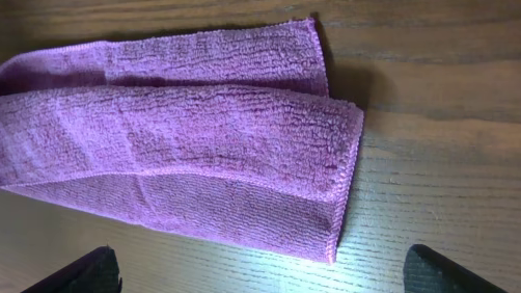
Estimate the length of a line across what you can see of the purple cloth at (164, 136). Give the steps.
Real size ≈ 13.2 cm
Edge pixels: (147, 227), (183, 36)
Size in the image = sqrt((183 - 147)^2 + (227 - 36)^2) = 194 px
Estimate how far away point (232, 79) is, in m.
0.187
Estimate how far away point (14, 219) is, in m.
0.342
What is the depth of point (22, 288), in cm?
37.7
